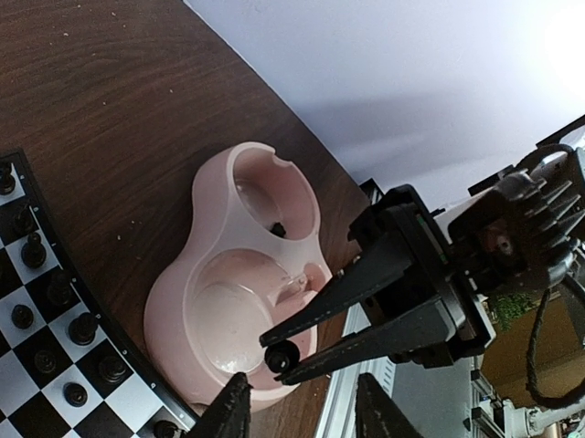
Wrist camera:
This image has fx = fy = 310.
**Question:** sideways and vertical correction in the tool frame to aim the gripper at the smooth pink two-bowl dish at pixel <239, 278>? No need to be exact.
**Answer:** Left by 2 inches and down by 3 inches.

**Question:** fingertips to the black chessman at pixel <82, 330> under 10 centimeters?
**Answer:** Nope.

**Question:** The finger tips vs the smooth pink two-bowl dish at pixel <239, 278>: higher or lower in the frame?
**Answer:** Lower.

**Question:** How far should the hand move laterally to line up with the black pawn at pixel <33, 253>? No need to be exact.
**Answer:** Left by 7 inches.

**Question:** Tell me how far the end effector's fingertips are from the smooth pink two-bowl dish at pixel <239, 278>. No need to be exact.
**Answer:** Around 8 inches.

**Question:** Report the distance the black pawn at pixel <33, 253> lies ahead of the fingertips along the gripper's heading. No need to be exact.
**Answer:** Around 3 inches.

